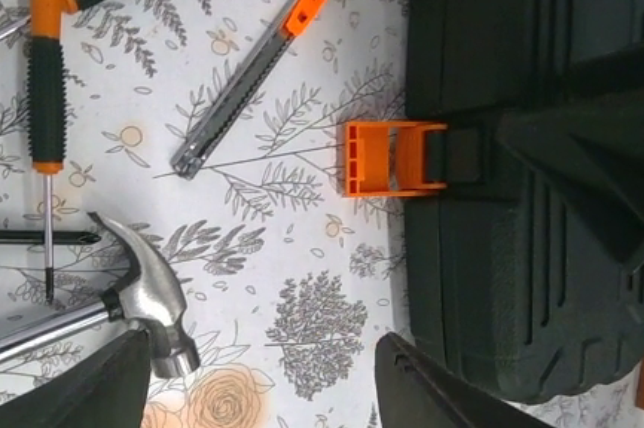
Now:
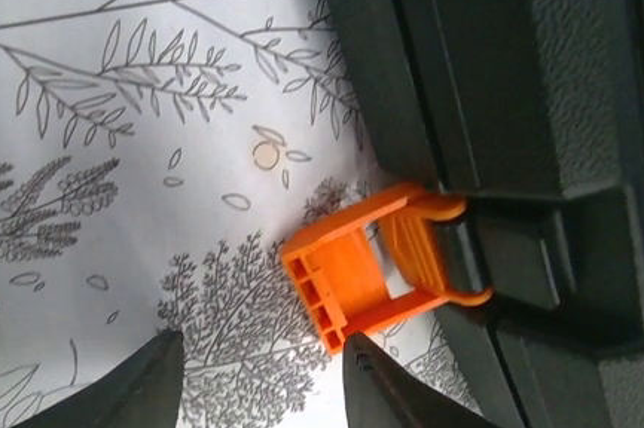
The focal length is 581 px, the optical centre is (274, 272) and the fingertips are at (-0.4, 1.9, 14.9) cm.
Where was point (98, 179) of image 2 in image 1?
[255, 236]
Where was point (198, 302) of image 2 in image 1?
[296, 306]
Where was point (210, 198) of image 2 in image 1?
[305, 250]
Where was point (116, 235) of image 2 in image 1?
[261, 266]
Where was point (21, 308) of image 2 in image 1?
[215, 299]
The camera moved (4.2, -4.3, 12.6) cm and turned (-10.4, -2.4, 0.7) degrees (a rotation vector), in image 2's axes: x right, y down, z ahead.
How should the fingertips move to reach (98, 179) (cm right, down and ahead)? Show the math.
Same point in image 1: (255, 236)
Lens distortion: small
Corrected for the turn = (255, 236) rotated by (10.4, 2.4, -0.7) degrees = (278, 128)
Shift in x = 278 - 98 = 180 px
Pixels from centre = 278 - 274 = 4 px
Depth = (focal length × move right - pixels from centre × move ahead) / shift = (581 × 4.2 - 4 × 12.6) / 180 = (2440.2 - 50.4) / 180 = 2389.8 / 180 = 13.3 cm
Right of the camera = (x - centre x) × depth / focal length = (98 - 274) × 13.3 / 581 = -4.0 cm
Down from the camera = (y - centre y) × depth / focal length = (179 - 272) × 13.3 / 581 = -2.1 cm
From the fingertips = (right, down, depth) - fingertips = (-4.0, -2.1, 13.3) - (-0.4, 1.9, 14.9) = (-3.6, -4.0, -1.6) cm
If I closed now, would that point be between the fingertips? no
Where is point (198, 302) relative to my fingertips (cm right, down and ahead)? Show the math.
Same point in image 1: (296, 306)
Lens distortion: small
Corrected for the turn = (296, 306) rotated by (10.4, 2.4, -0.7) degrees = (320, 200)
Shift in x = 320 - 198 = 122 px
Pixels from centre = 320 - 274 = 46 px
Depth = (focal length × move right - pixels from centre × move ahead) / shift = (581 × 4.2 - 46 × 12.6) / 122 = (2440.2 - 579.6) / 122 = 1860.6 / 122 = 15.3 cm
Right of the camera = (x - centre x) × depth / focal length = (198 - 274) × 15.3 / 581 = -2.0 cm
Down from the camera = (y - centre y) × depth / focal length = (302 - 272) × 15.3 / 581 = 0.8 cm
From the fingertips = (right, down, depth) - fingertips = (-2.0, 0.8, 15.3) - (-0.4, 1.9, 14.9) = (-1.6, -1.1, 0.4) cm
If I closed now, would that point be between the fingertips? maybe
